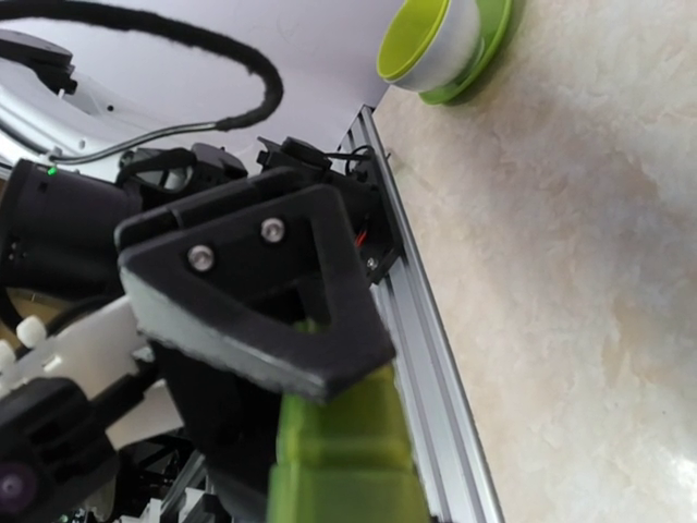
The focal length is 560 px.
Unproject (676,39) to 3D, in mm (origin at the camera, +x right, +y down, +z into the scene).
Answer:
(206, -137, 299)

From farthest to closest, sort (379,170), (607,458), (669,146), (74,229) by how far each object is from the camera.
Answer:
1. (379,170)
2. (669,146)
3. (607,458)
4. (74,229)

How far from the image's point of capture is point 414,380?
44.4cm

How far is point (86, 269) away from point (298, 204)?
112 mm

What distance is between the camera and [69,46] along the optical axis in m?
0.648

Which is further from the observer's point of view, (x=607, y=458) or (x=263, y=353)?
(x=607, y=458)

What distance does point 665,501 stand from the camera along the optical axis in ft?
0.737

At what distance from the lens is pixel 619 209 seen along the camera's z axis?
309 mm

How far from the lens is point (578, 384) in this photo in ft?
0.972

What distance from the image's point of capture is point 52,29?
2.064ft

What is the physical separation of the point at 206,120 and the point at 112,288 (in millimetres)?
585

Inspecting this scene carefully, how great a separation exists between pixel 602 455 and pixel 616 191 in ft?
0.509

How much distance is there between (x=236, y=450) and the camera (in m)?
0.167

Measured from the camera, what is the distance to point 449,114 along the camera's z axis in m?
0.537

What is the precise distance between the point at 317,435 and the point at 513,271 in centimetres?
31.2

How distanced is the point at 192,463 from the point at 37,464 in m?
0.809

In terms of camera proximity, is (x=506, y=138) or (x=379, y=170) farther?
(x=379, y=170)

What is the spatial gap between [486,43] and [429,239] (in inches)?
7.47

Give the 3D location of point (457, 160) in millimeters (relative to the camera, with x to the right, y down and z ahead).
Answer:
(104, -92, 495)

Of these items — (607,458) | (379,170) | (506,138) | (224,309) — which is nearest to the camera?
(224,309)

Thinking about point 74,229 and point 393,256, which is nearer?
point 74,229

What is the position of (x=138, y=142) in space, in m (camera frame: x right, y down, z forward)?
(-0.120, -0.070, 0.311)

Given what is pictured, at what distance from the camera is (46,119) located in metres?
0.325
